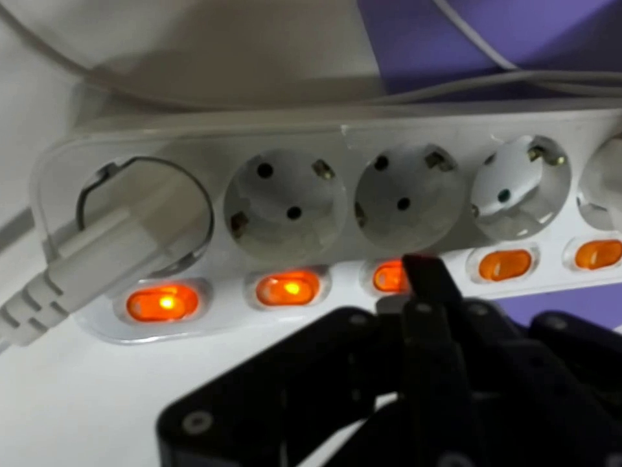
the white plug seen at 111,253 depth (from camera) (mm) = 130
the surface at 107,239 depth (from camera) (mm) = 129
the surface at 186,184 depth (from camera) (mm) = 143
the surface at 380,181 depth (from camera) (mm) = 174
